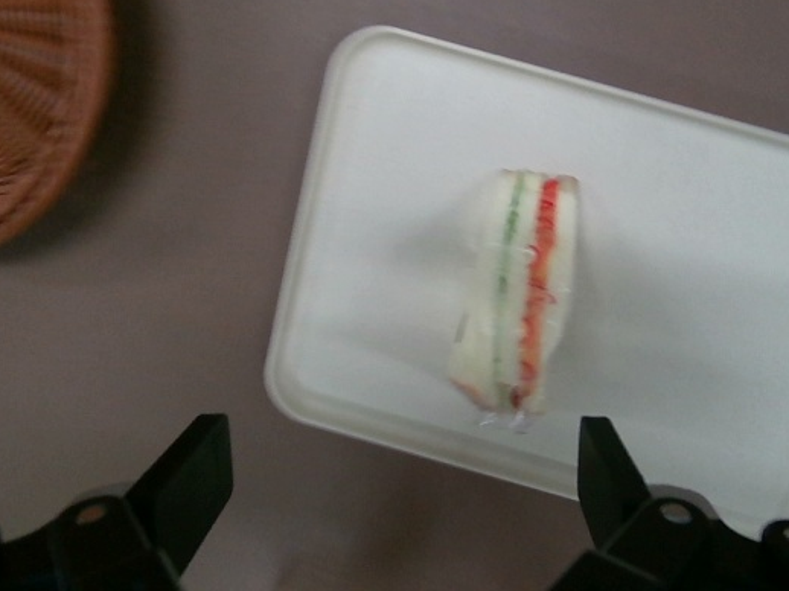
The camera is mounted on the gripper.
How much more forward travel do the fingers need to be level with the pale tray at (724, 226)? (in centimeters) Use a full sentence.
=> To be level with the pale tray at (724, 226), the gripper must still advance 20.3 cm.
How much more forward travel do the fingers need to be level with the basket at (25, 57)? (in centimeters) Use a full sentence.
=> To be level with the basket at (25, 57), the gripper must still advance 22.4 cm.
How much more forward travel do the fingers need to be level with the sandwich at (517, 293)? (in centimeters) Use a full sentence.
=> To be level with the sandwich at (517, 293), the gripper must still advance 15.3 cm.
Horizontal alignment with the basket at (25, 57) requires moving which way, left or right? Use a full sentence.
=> Relative to the end effector, the basket at (25, 57) falls on the left.
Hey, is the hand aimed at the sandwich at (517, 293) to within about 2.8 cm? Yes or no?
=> No
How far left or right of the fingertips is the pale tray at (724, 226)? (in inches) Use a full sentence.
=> The left-right offset of the pale tray at (724, 226) with respect to the end effector is 7.0 in right.
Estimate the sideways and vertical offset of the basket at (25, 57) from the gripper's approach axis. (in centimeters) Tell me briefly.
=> Move 25.1 cm left and 12.6 cm up.
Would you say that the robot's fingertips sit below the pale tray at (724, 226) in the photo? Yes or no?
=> Yes.
